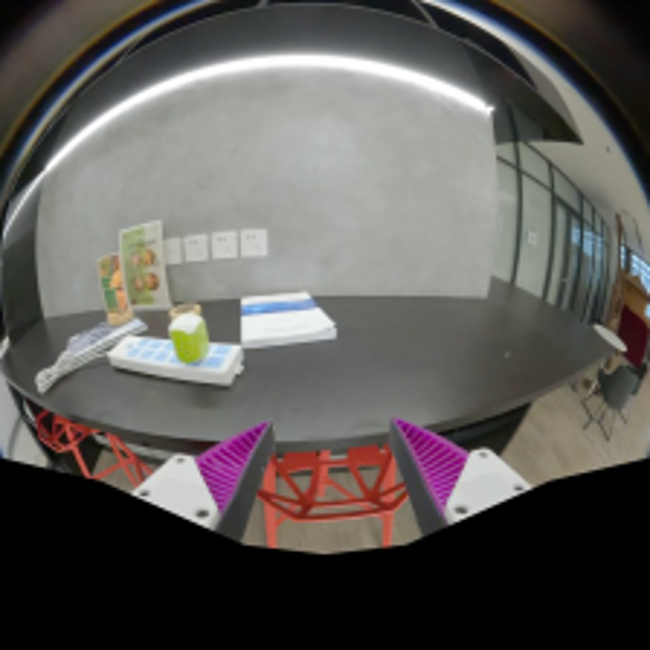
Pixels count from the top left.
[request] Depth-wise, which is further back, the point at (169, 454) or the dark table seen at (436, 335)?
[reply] The point at (169, 454)
